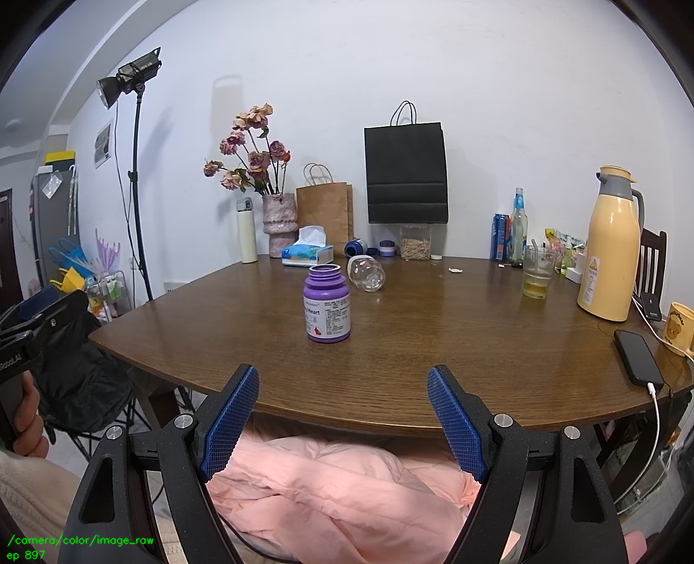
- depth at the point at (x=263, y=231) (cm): 97.6
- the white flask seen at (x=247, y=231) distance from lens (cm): 91.3
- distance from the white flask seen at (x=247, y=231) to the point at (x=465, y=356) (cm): 84.2
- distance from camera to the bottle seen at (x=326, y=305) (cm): 35.2
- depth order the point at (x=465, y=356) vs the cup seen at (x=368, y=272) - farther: cup seen at (x=368, y=272)
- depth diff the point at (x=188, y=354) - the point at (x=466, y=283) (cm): -28.1
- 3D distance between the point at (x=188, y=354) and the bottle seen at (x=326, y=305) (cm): 22.3
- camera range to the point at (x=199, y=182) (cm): 112.3
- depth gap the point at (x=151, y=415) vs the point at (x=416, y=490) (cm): 28.9
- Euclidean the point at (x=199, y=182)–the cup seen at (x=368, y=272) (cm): 108.8
